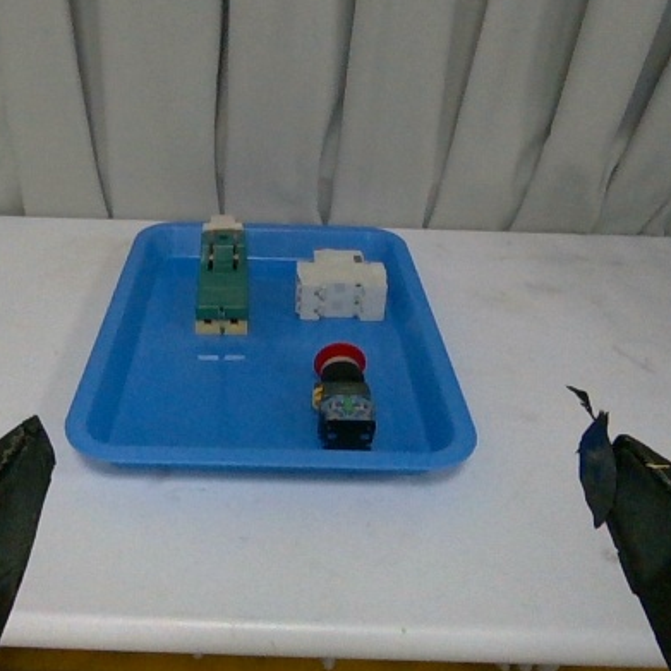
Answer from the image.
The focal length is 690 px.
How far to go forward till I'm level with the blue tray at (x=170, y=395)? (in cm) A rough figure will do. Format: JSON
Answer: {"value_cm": 33}
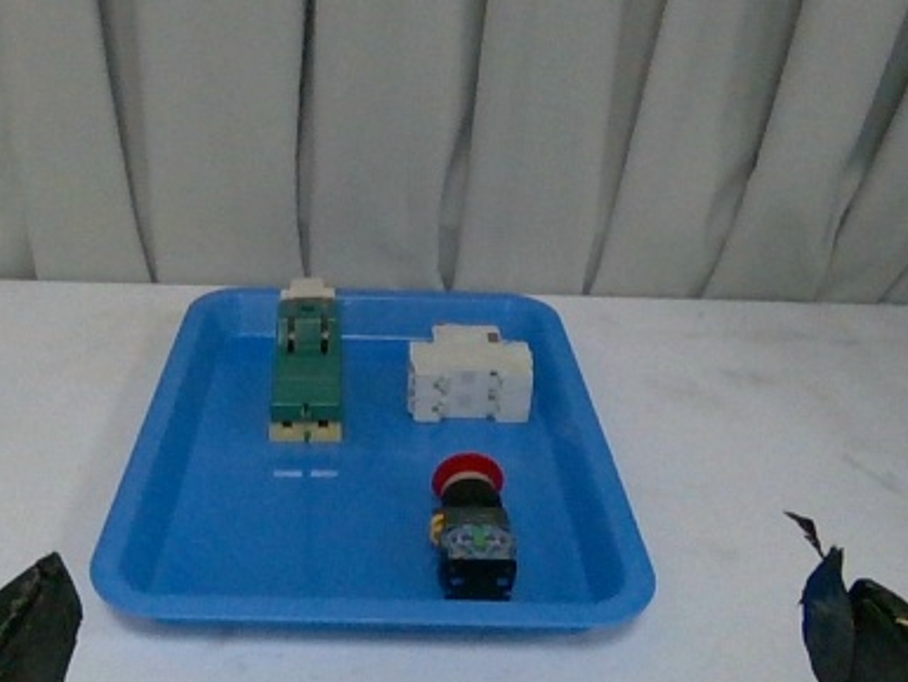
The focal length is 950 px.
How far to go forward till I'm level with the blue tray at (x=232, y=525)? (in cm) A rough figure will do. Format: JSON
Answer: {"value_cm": 33}
